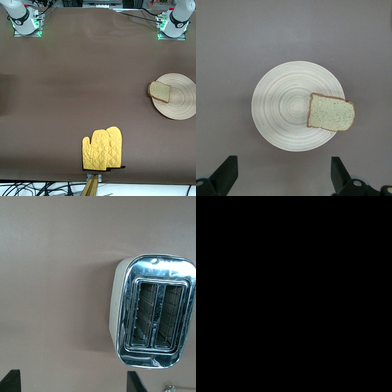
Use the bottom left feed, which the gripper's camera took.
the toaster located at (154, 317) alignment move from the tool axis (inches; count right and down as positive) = 6, -1
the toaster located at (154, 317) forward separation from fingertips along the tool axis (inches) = 9
